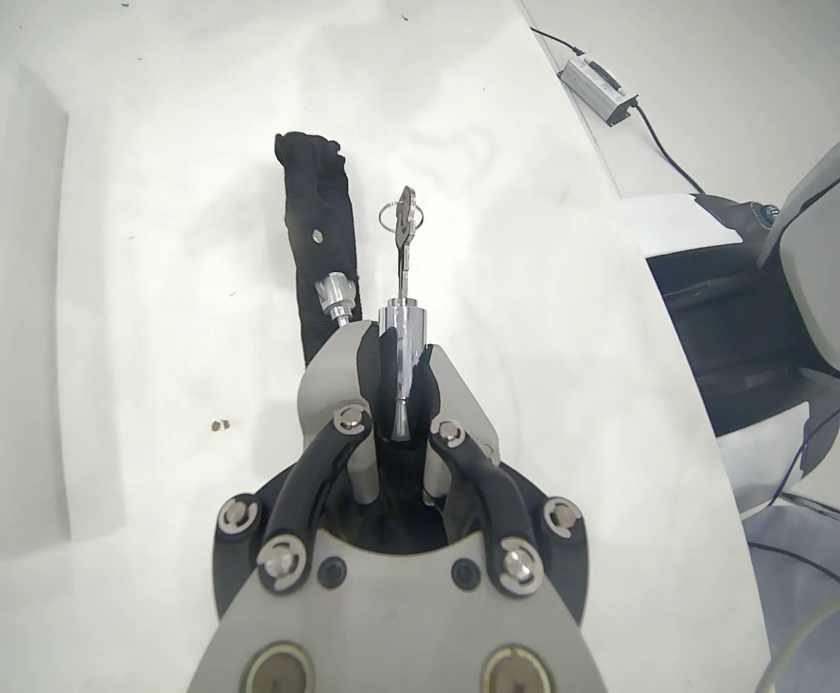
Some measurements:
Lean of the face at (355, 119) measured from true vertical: 90 deg
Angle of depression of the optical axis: 73 deg
